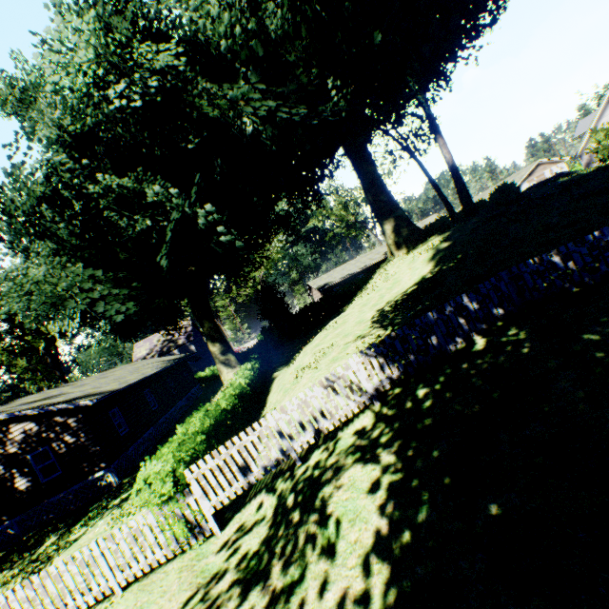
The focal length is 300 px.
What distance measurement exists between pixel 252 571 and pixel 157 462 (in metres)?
3.57

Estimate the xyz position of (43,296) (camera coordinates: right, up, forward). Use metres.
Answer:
(-16.50, 0.51, 19.23)

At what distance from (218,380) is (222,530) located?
33.7 meters

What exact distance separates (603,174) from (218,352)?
27.3 m

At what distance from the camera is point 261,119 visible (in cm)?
1998

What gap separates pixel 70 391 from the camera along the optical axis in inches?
750

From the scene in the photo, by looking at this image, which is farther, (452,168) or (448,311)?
(452,168)

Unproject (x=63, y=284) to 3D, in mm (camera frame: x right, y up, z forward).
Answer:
(-15683, 1268, 19797)

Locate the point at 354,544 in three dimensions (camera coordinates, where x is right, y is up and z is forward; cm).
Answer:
(83, -399, 505)

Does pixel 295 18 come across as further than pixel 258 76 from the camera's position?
No

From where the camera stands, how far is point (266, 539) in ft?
21.1

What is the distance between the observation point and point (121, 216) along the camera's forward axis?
50.2ft

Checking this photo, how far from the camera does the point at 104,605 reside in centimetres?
700

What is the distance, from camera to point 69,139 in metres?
13.7

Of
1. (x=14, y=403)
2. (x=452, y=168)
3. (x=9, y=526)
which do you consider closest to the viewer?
(x=9, y=526)

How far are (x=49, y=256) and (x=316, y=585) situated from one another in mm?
19687

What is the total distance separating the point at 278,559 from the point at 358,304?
15789 millimetres

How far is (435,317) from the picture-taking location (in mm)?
8250

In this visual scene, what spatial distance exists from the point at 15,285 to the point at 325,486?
71.1 ft

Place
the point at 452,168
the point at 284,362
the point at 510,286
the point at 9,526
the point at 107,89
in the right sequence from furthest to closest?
the point at 284,362 > the point at 452,168 > the point at 9,526 > the point at 107,89 > the point at 510,286

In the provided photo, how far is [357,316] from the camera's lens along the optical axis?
17.3m

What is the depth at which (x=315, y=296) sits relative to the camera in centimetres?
5981

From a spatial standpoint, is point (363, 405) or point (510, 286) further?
point (510, 286)
